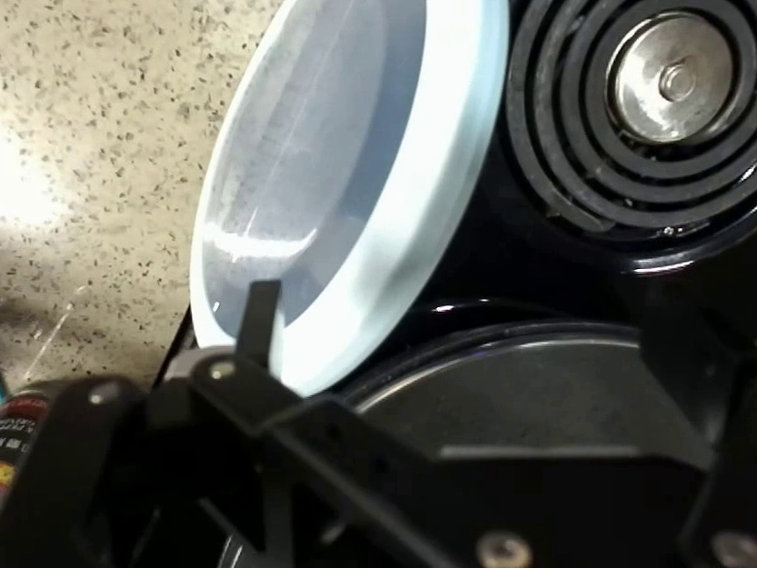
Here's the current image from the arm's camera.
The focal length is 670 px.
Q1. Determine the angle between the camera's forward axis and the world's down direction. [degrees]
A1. 23°.

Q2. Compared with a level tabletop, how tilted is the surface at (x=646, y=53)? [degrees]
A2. 3°.

